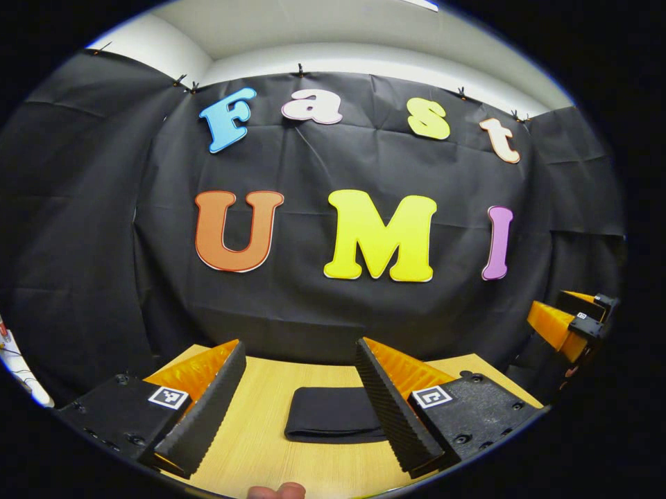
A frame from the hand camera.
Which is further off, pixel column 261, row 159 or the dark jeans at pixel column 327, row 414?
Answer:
pixel column 261, row 159
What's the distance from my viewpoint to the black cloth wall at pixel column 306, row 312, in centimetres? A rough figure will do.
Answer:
65 cm
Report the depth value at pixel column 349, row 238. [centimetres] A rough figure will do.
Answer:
67 cm
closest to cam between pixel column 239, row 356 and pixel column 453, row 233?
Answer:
pixel column 239, row 356
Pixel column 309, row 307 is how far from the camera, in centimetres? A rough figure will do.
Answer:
65 cm
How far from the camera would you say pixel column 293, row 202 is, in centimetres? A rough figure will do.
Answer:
67 cm
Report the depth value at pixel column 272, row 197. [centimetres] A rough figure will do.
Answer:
67 cm
